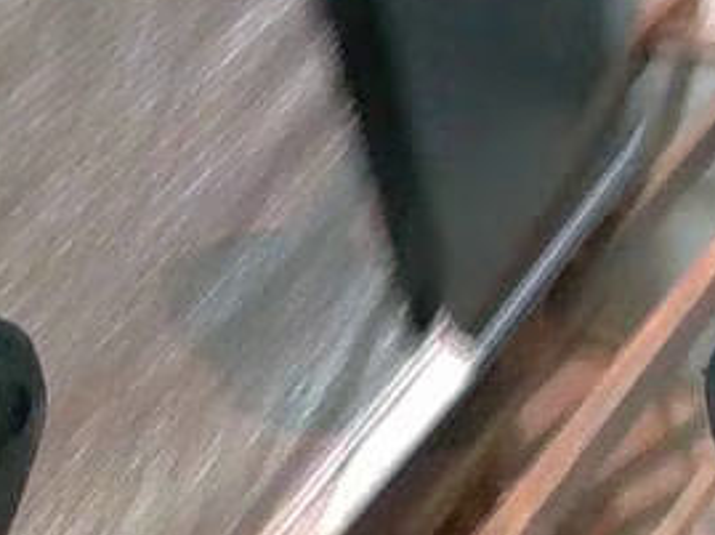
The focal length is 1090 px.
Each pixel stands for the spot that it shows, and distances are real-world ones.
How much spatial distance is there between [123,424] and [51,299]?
2.9 centimetres

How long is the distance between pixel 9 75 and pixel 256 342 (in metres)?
0.070

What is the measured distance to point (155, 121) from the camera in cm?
14.8

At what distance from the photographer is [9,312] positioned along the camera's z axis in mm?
140

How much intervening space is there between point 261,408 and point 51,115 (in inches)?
2.93

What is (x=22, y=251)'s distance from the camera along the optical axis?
0.139 metres

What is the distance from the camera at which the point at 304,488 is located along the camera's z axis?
8.19 inches

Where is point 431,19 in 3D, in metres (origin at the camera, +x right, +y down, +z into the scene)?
(0.013, -0.043, 0.191)

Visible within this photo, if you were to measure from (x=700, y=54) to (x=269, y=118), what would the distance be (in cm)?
22.0

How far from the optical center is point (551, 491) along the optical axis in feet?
0.764

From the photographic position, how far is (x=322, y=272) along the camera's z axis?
191 mm

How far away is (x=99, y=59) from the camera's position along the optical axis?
13.8 centimetres

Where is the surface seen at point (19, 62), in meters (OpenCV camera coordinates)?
(-0.041, -0.025, 0.129)

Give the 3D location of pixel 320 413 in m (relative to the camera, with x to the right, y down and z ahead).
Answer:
(-0.007, 0.028, 0.206)

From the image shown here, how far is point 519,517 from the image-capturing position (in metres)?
0.230

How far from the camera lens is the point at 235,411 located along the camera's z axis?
18.6cm

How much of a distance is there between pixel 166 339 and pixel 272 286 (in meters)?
0.023
